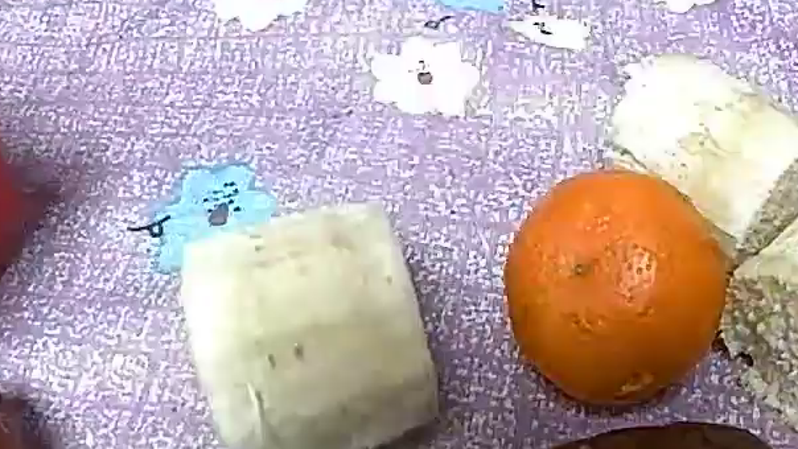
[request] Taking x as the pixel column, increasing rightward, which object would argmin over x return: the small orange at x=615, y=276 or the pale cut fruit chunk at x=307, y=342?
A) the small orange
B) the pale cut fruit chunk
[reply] B
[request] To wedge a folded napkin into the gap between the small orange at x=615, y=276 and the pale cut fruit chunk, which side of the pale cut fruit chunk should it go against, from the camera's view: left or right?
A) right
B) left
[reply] A
